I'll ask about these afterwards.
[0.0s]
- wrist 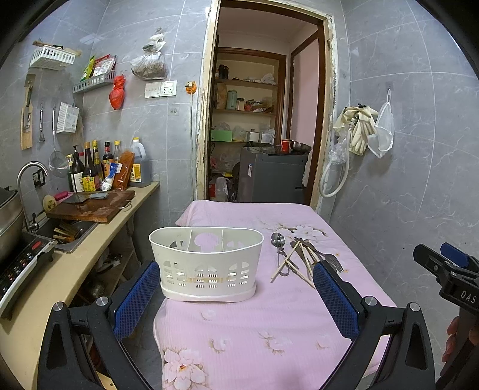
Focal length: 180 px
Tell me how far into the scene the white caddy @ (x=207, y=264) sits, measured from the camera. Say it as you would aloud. twenty-seven centimetres
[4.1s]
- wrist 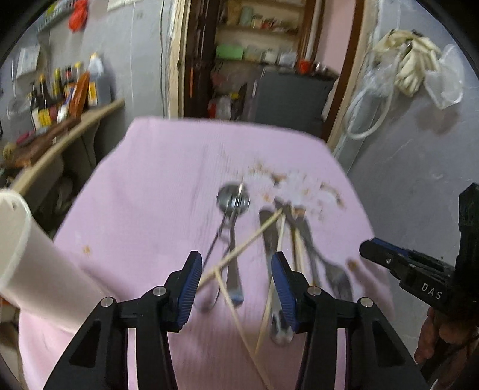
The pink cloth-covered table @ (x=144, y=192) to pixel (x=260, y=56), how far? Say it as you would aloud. one hundred eighty-four centimetres
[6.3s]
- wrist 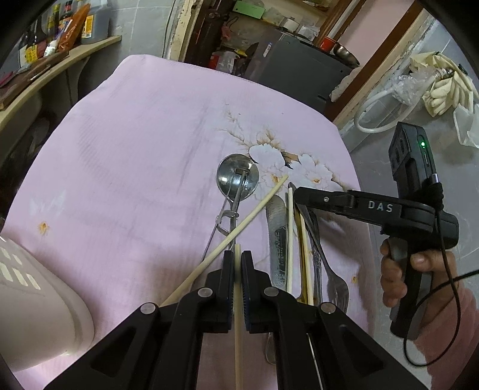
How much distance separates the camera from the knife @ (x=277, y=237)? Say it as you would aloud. seventeen centimetres
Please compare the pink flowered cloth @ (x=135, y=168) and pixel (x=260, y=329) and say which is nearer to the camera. pixel (x=260, y=329)
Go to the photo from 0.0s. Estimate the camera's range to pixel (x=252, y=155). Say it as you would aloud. one hundred thirty-eight centimetres
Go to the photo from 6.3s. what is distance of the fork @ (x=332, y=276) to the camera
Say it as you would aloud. seventeen centimetres
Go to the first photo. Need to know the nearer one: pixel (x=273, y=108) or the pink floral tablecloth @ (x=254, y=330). the pink floral tablecloth @ (x=254, y=330)
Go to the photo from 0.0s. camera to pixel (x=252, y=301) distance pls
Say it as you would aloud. thirty-two centimetres
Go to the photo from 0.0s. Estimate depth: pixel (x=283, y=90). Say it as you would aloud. one hundred eighty centimetres
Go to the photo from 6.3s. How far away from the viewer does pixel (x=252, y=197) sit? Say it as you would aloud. nineteen centimetres
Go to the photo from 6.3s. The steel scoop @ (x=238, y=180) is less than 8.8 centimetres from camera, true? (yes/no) no
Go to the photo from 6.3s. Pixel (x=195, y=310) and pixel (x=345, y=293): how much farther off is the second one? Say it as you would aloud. ten centimetres
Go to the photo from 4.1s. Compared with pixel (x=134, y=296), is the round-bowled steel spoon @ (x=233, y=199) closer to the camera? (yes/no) no
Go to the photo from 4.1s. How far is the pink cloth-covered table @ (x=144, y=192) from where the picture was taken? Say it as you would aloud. twenty-four centimetres
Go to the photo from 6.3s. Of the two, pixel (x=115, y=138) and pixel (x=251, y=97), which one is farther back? pixel (x=251, y=97)
